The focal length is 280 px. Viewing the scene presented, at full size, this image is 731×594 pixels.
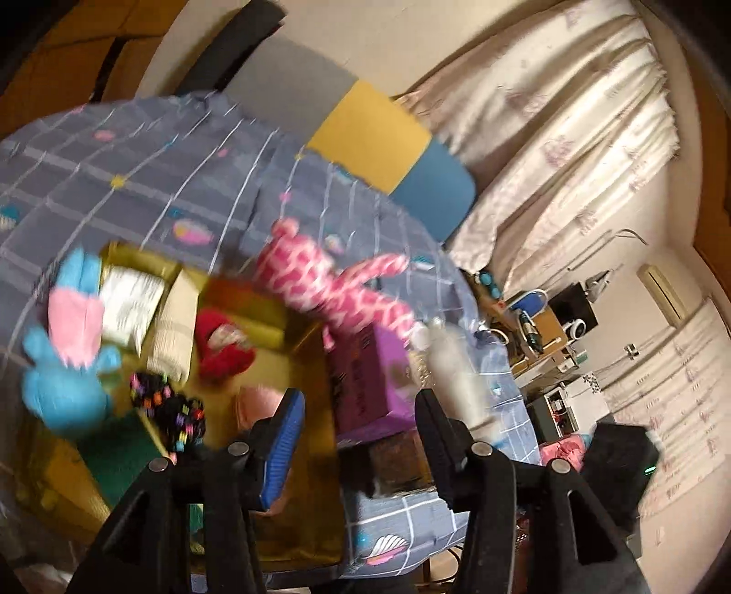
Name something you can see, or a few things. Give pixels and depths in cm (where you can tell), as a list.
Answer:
- shallow gold tray (297, 526): 21.5 cm
- fuzzy pink rolled cloth (256, 402): 23.9 cm
- blue plush (64, 384)

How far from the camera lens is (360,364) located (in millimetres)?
273

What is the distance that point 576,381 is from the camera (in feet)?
7.621

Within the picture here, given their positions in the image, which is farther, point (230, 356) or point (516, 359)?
point (516, 359)

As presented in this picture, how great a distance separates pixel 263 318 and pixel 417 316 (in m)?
0.417

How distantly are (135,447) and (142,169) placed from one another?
44.8 cm

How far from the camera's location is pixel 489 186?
3.512 feet

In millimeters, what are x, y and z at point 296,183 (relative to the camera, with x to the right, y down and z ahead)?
(-155, -336, 627)

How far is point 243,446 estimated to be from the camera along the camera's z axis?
2.99 inches

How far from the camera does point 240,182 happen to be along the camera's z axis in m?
0.474

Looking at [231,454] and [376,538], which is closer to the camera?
[231,454]

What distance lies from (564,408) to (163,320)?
3.164 m

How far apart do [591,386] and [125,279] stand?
3424mm

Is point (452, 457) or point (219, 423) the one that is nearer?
point (452, 457)

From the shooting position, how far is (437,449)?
0.278ft

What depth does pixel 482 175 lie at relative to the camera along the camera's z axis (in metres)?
1.113

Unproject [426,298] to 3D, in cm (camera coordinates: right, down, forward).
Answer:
(19.1, -5.8, 77.2)

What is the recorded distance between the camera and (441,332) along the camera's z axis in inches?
7.44
